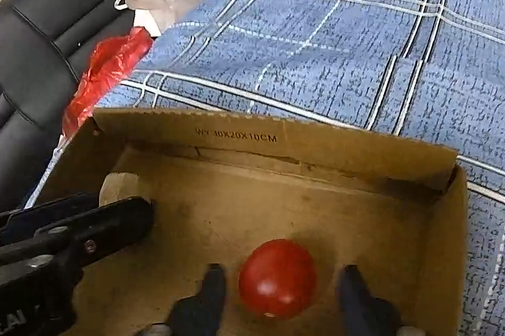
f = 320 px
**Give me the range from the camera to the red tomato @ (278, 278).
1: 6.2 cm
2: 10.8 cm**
2

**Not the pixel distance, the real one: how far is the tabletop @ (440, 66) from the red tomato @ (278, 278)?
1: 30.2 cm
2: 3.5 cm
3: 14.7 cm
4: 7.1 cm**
3

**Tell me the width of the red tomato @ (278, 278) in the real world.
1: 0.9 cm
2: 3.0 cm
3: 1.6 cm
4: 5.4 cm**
2

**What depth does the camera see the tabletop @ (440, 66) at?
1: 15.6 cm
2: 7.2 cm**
1

